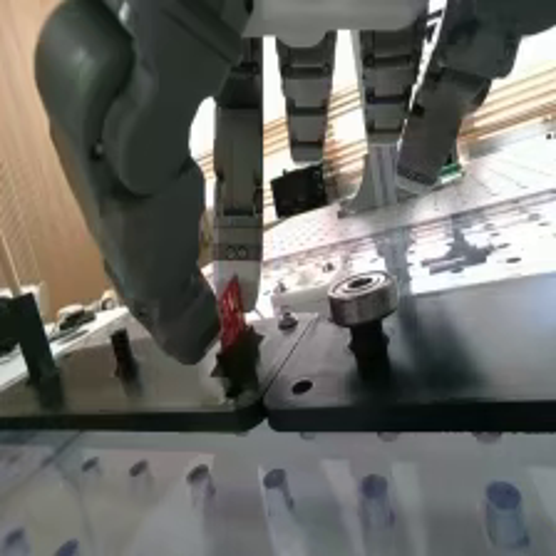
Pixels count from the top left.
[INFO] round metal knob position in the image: <363, 299>
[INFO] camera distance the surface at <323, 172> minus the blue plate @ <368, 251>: not in this picture
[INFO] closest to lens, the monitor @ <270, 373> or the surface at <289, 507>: not found
